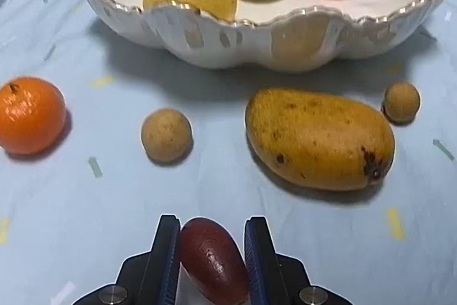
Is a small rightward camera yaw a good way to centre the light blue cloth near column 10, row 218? No
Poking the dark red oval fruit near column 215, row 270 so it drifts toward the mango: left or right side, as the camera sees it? Left
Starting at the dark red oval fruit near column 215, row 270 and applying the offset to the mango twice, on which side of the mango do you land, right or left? Right
